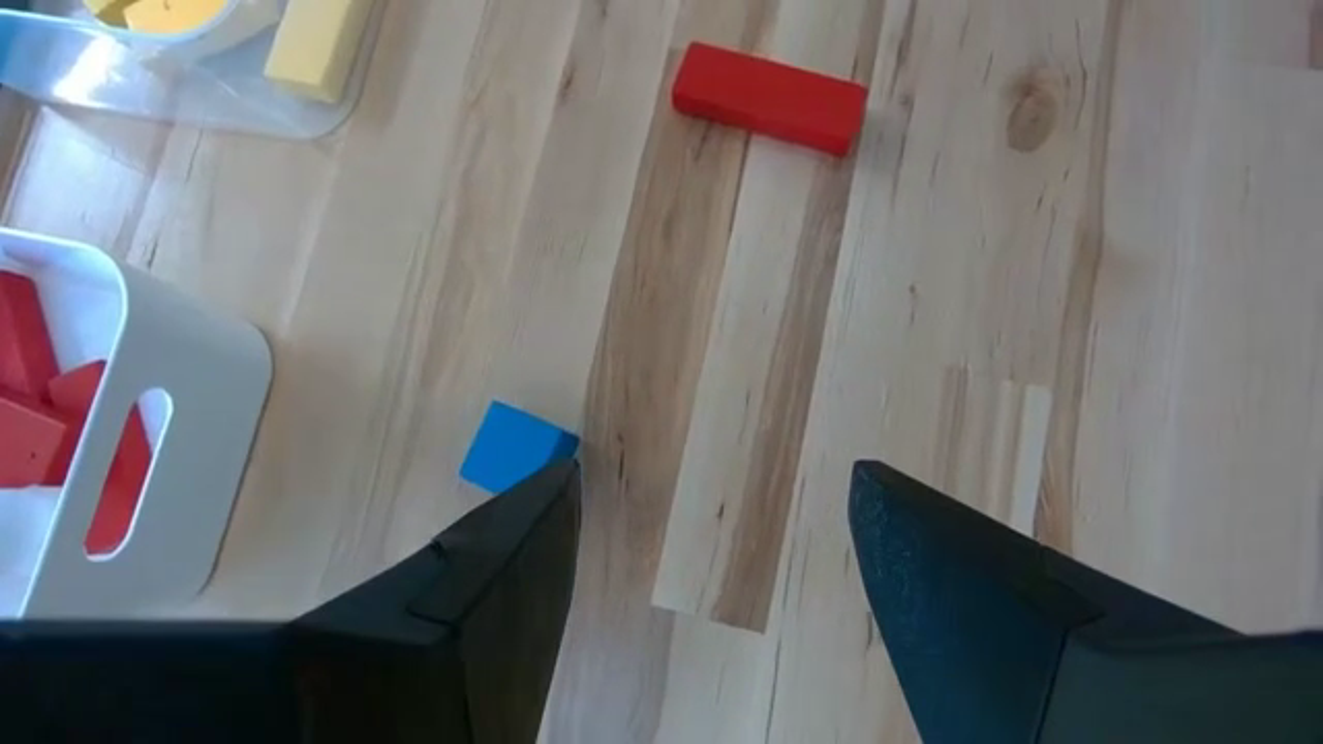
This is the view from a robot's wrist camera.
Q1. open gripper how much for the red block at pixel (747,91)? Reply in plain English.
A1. The estimated width of the red block at pixel (747,91) is 29 millimeters.

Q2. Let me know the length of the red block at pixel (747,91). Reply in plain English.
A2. The longest side of the red block at pixel (747,91) is approximately 77 millimeters.

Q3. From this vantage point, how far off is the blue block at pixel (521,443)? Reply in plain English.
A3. The range from the camera to the blue block at pixel (521,443) is 241 millimeters.

